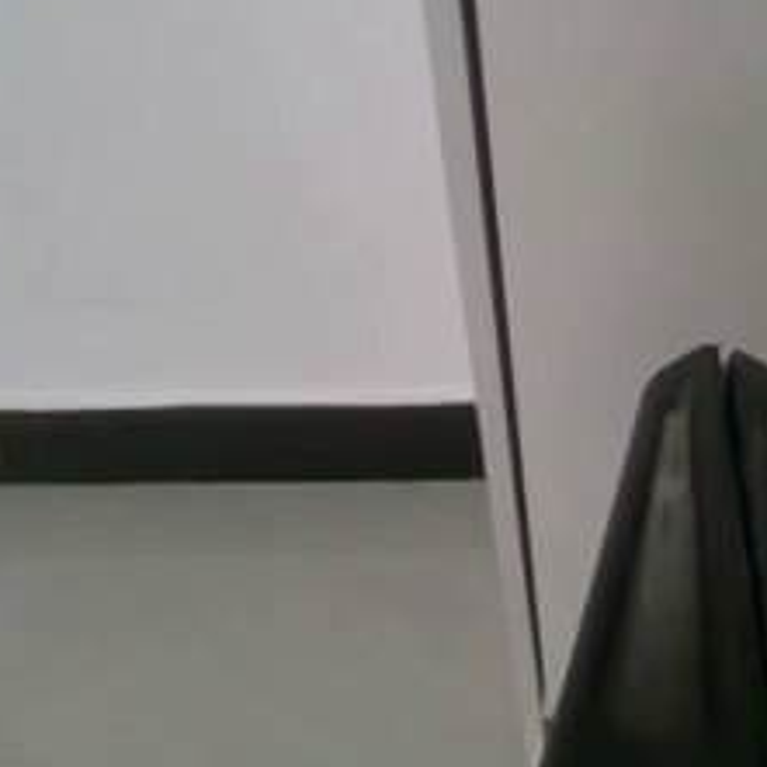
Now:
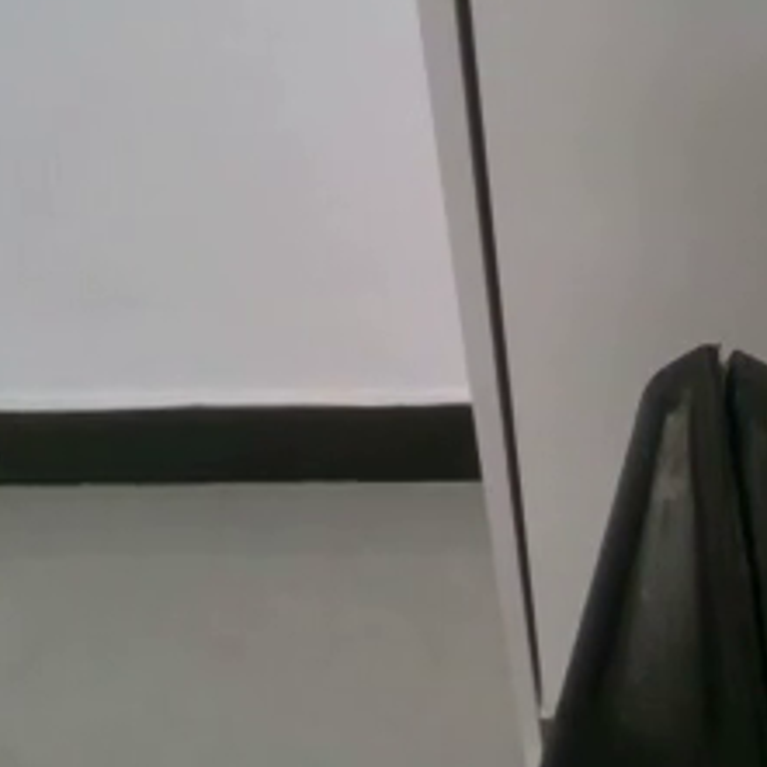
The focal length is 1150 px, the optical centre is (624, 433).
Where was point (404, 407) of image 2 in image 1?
[408, 407]
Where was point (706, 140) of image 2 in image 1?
[711, 140]
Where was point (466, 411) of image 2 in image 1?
[470, 410]
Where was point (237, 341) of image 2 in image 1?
[240, 340]
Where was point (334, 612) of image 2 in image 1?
[337, 611]
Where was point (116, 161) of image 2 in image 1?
[119, 160]
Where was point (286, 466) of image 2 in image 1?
[289, 465]
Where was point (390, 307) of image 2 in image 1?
[393, 306]
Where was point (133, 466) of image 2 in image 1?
[136, 465]
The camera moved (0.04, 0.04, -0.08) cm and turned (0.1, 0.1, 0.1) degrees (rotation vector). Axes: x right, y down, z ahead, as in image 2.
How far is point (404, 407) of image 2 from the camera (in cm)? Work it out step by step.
Match in image 1: (408, 407)
Lens distortion: small
Corrected for the turn = (408, 407) rotated by (-0.1, -0.1, -0.1) degrees = (406, 409)
Parallax in x = 406 - 404 = 2 px, too small to triangulate
Estimated depth ≈ 75.5 cm
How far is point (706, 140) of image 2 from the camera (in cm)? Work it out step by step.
Match in image 1: (711, 140)
Lens distortion: small
Corrected for the turn = (711, 140) rotated by (-0.1, -0.1, -0.1) degrees = (708, 142)
Parallax in x = 708 - 706 = 2 px, too small to triangulate
Estimated depth ≈ 30.3 cm
